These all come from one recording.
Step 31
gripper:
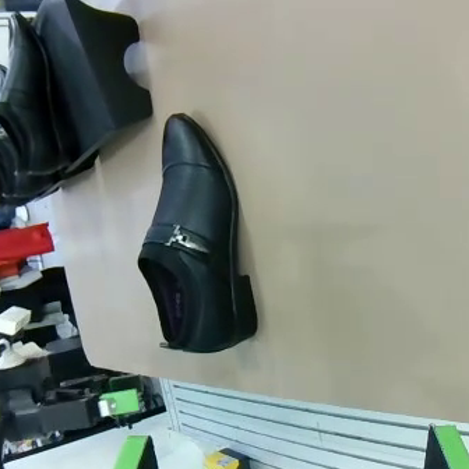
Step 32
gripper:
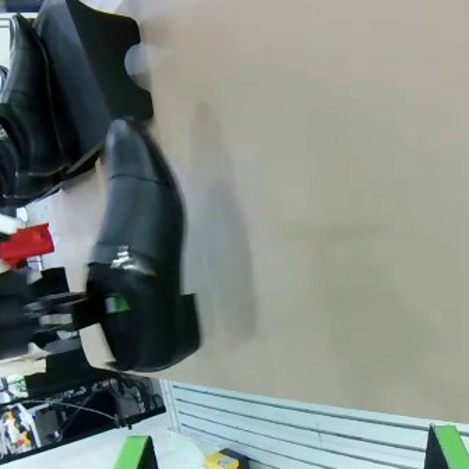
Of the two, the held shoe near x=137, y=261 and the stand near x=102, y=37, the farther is the stand.
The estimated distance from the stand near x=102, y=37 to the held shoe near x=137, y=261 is 0.348 m.
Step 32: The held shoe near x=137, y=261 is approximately 0.095 m in width.
